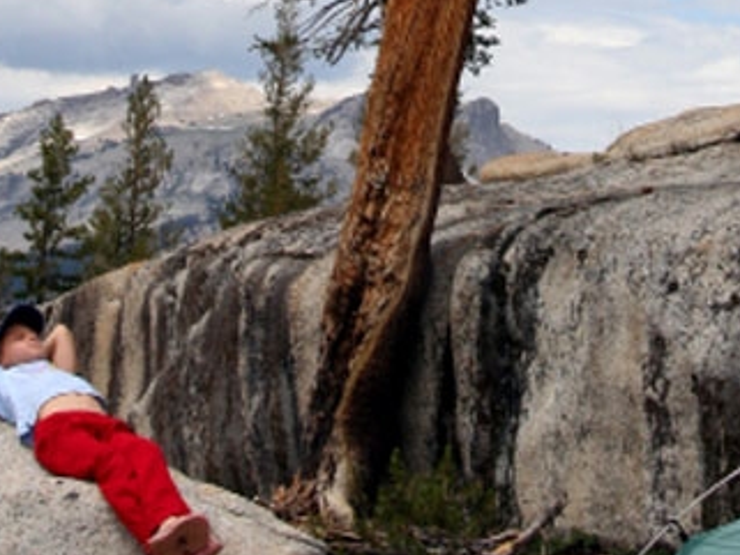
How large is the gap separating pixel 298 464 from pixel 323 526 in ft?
11.6

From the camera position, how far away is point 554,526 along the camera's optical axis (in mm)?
16058

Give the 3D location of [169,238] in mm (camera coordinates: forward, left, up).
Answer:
(57372, 5842, 1136)

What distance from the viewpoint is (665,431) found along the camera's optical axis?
15240 millimetres

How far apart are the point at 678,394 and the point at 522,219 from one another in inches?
133

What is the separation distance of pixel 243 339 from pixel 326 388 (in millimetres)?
2676

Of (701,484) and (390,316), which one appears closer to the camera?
(701,484)

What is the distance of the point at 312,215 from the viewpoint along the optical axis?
22.8 metres

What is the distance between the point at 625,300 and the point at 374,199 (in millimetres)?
2745

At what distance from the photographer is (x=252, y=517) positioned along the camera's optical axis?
7.95m

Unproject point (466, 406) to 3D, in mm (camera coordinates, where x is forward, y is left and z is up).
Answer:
(17658, -883, -1179)

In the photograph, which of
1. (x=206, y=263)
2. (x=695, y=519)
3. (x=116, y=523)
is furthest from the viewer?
(x=206, y=263)

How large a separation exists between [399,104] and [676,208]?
2650mm

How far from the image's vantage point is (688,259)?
15.4 m

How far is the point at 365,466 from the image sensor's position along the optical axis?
17899 mm

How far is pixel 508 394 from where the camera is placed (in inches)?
679

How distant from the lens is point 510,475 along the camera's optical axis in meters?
17.0

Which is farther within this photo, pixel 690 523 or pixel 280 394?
pixel 280 394

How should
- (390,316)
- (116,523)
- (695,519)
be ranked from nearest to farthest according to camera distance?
(116,523)
(695,519)
(390,316)

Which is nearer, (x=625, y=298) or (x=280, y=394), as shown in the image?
(x=625, y=298)

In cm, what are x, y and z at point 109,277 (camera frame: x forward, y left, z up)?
(2591, 342, -1)

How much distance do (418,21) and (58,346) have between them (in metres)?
8.73

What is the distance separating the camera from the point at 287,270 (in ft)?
66.3
